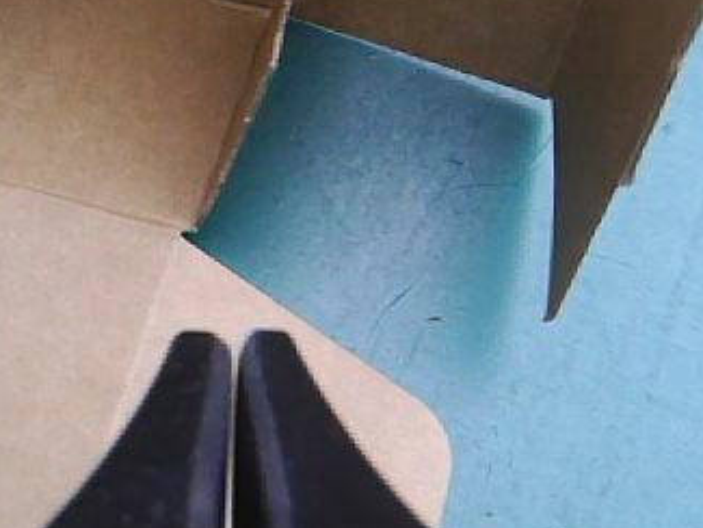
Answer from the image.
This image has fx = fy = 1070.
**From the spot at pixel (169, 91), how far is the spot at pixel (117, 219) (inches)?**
approx 1.9 in

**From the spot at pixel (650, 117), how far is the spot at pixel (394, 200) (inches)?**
approx 4.6 in

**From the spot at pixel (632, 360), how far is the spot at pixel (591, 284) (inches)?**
approx 1.0 in

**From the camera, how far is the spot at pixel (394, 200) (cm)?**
It's 36.1 cm away.

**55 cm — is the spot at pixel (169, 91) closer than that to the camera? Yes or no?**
Yes.

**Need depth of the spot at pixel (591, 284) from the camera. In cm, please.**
I'd estimate 35.7 cm.

